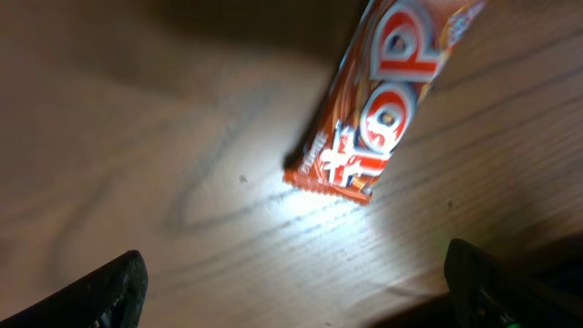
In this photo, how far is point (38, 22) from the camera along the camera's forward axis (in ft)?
0.472

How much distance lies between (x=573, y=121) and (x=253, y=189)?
19.0cm

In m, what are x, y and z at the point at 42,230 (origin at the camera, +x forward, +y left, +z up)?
(0.187, 0.158, -0.043)

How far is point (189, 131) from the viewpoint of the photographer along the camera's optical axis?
16.6cm

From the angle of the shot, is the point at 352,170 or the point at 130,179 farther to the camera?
the point at 130,179

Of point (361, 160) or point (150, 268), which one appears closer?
point (361, 160)

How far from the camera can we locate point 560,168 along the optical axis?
180 millimetres

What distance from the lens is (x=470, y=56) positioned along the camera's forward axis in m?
0.155

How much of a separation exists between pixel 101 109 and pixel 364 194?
0.152 m

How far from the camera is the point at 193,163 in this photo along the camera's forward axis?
0.568 ft

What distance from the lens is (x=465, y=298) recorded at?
85 mm

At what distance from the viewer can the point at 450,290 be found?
0.094 m

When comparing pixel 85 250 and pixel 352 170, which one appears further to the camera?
pixel 85 250

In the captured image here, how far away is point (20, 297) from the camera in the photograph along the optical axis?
0.206m

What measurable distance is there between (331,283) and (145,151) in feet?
0.496

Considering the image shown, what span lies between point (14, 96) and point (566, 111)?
0.305m

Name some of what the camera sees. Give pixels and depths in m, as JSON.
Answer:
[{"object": "red snack bar wrapper", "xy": [383, 100], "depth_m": 0.136}]

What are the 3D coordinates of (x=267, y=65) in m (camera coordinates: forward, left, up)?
(0.154, 0.011, 0.051)
